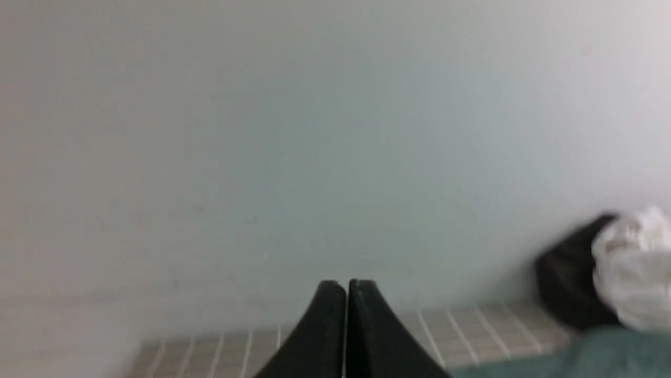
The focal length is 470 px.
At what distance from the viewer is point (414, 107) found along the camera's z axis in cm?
67.3

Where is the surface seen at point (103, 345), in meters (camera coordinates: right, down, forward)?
(-0.379, 0.244, 0.771)

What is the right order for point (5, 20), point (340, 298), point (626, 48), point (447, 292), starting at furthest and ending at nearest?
point (447, 292)
point (626, 48)
point (5, 20)
point (340, 298)

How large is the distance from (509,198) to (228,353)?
505 mm

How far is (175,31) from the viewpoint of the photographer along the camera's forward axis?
1.974ft

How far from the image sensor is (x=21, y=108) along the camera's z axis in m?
0.615

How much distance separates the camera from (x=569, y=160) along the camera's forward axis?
0.733 metres

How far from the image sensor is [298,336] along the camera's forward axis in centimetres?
8.7

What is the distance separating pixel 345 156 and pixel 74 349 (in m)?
0.536

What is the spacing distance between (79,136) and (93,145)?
2.0 centimetres

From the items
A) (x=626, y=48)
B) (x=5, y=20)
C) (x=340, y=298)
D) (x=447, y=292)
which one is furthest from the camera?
(x=447, y=292)

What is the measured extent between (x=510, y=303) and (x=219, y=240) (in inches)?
19.70

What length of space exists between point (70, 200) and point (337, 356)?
2.282 feet

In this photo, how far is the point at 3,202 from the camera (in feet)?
2.162

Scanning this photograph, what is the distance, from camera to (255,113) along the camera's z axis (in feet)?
2.130

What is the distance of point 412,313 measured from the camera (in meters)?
0.813

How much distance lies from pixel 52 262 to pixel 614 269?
821 mm

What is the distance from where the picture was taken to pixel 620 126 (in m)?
0.721

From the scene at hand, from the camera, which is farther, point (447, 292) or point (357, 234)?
point (447, 292)

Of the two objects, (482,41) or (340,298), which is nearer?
(340,298)

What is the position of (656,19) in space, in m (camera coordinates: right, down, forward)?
(0.449, -0.247, 0.668)

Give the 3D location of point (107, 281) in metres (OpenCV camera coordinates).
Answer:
(-0.351, 0.131, 0.724)

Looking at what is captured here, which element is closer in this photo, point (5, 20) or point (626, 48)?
point (5, 20)
